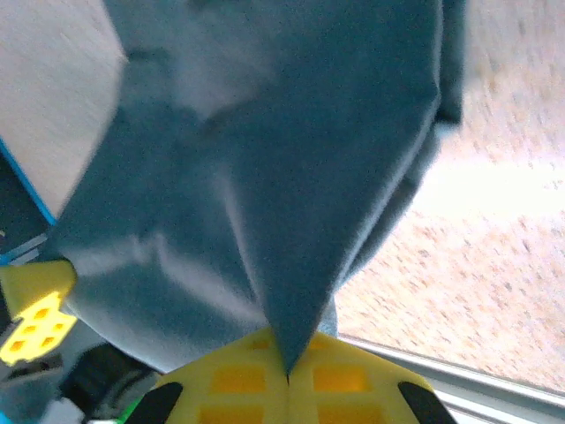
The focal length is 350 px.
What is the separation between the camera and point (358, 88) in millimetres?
174

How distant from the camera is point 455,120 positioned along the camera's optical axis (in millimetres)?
166

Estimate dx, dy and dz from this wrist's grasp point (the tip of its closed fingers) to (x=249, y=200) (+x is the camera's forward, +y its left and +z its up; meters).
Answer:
(0.089, 0.019, 0.043)

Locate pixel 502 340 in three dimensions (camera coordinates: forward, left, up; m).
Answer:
(0.216, -0.138, -0.079)

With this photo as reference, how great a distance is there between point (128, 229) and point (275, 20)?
15.3 cm

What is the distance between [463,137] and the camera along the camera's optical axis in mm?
169

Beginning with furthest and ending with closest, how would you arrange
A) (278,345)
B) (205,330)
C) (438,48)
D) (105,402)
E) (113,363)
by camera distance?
1. (113,363)
2. (105,402)
3. (205,330)
4. (438,48)
5. (278,345)

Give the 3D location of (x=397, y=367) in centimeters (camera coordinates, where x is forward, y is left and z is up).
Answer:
(6.8, -2.3, -3.0)

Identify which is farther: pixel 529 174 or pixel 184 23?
pixel 184 23

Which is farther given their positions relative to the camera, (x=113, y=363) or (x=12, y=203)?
(x=12, y=203)

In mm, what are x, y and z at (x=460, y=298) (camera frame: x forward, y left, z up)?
(218, -112, -52)

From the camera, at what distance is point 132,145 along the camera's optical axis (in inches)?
10.43

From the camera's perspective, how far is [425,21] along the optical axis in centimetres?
14.8

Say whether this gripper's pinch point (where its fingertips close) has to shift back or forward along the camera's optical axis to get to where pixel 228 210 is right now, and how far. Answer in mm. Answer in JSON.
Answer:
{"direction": "forward", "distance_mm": 100}

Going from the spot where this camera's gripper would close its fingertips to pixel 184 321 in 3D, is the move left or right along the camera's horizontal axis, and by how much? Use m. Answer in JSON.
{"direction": "left", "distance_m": 0.055}

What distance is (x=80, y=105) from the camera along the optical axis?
0.353 metres

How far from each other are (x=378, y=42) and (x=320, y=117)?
4.5cm

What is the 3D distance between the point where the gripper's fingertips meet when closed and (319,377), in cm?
2.6

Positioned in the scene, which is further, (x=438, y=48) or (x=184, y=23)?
(x=184, y=23)

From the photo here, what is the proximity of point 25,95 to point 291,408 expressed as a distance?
0.506 m

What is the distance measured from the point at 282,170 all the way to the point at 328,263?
2.85 inches

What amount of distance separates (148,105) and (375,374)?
10.44 inches

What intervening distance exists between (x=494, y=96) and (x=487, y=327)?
0.144m

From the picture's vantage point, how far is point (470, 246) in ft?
0.643

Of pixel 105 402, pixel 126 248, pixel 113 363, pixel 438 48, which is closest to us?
pixel 438 48

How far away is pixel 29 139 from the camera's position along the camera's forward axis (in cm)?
47.8

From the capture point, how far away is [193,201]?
0.214 metres
